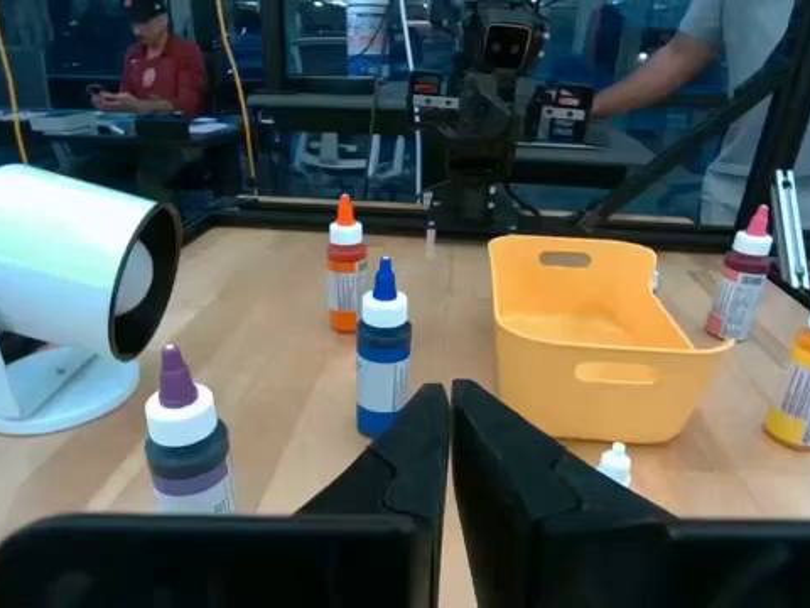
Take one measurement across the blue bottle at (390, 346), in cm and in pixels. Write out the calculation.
Physical span ≈ 3.1 cm
Edge pixels: (358, 346), (408, 347)
Apparent span = sqrt((408 - 358)^2 + (347 - 346)^2) = 50 px
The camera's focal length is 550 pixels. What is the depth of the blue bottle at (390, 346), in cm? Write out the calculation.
Distance = focal length * physical span / apparent span = 550 * 3.1 / 50 = 34.1 cm
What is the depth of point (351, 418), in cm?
37.8
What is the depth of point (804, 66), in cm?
61.6
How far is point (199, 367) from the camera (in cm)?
43.2
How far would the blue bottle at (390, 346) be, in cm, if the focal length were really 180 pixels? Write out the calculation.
Distance = focal length * physical span / apparent span = 180 * 3.1 / 50 = 11.2 cm
